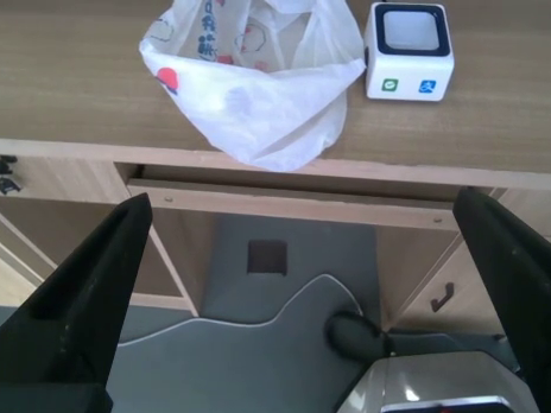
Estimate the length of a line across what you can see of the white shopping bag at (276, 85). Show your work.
True span ~ 20.8 cm
Edge pixels: (164, 85), (348, 85)
Span in pixels = 348 - 164 = 184 px
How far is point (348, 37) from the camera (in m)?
0.528
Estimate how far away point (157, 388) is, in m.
0.994
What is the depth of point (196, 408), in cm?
96.9
